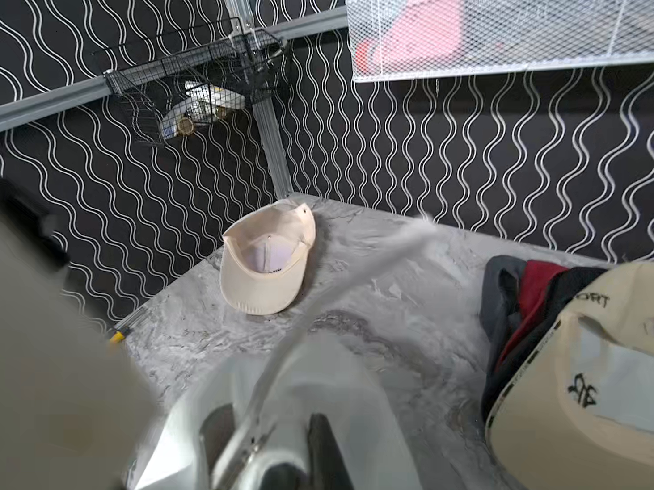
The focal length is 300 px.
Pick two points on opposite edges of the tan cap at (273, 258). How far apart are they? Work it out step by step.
Real size ≈ 17.8 cm
Edge pixels: (223, 254), (306, 261)
Apparent size = √((306 − 223)² + (261 − 254)²) = 83 px
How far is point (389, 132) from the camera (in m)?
0.692
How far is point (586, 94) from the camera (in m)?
0.444
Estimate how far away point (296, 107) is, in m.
0.832
